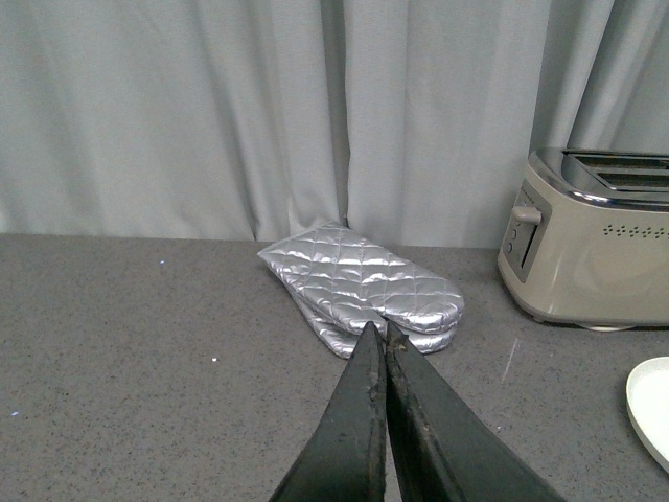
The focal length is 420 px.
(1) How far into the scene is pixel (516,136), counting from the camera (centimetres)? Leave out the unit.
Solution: 58.1
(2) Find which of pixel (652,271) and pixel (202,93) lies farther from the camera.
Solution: pixel (202,93)
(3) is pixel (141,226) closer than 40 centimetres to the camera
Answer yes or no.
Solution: No.
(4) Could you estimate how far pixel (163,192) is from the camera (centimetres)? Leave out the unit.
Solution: 64.1
